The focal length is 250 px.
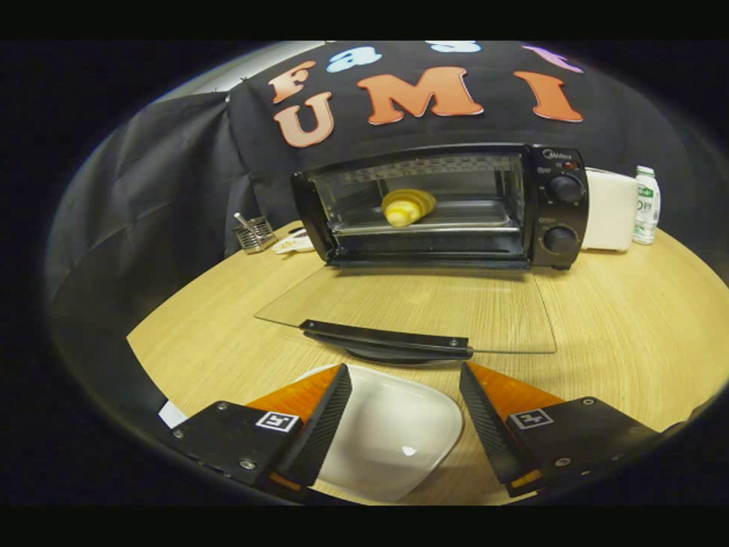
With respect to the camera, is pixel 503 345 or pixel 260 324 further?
pixel 260 324

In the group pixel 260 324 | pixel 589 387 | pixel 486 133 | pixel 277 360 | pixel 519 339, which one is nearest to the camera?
pixel 589 387

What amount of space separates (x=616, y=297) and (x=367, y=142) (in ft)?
2.862

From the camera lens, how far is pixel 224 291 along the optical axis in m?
0.480

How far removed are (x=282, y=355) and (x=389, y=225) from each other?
0.774ft

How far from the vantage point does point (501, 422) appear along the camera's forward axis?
71 mm

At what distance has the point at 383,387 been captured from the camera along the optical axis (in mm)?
191

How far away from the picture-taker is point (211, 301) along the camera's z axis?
46.0 cm

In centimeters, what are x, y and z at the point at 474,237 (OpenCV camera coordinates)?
(13.4, -5.3, 28.1)

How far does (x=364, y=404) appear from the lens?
0.181 m

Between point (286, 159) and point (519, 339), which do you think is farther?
point (286, 159)

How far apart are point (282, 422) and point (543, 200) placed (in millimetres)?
291

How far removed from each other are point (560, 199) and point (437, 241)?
16.6cm

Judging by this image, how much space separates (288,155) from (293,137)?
0.313 feet

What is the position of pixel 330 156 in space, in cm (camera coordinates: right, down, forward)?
(-14.9, -52.3, 86.9)

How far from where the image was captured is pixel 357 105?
2.230 ft

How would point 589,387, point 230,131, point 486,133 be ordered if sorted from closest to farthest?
1. point 589,387
2. point 486,133
3. point 230,131

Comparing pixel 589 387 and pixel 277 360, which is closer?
pixel 589 387

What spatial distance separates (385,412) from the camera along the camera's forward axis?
169mm

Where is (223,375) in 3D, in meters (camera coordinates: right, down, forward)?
(-0.190, 0.145, 0.259)

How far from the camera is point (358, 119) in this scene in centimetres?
72.0

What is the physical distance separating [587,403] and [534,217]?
0.227 meters

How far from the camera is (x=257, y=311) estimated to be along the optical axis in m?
0.376
